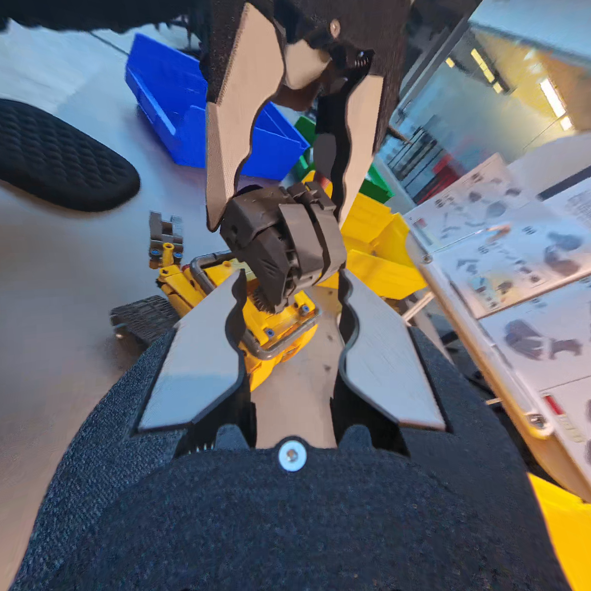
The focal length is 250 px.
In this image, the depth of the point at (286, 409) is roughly 11.0 inches.
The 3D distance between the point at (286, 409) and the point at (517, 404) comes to 8.7 inches.
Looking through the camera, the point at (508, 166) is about 12.4 inches away.
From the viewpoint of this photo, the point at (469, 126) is 162.5 inches away.
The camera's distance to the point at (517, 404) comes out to 9.0 inches.
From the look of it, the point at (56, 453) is 6.7 inches from the camera.
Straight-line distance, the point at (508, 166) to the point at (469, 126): 209.9 inches.
